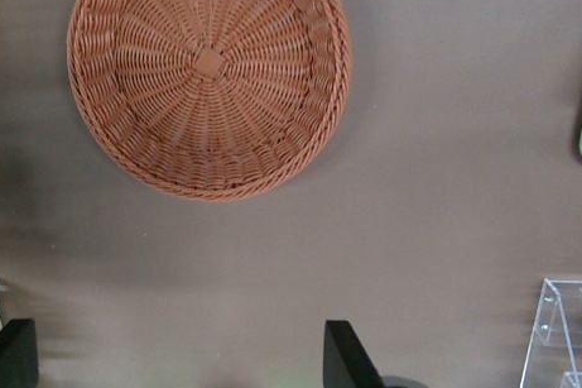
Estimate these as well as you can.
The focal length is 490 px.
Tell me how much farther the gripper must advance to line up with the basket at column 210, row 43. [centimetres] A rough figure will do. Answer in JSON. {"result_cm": 39}
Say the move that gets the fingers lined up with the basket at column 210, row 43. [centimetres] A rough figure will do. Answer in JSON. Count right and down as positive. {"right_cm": 0, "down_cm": -13}
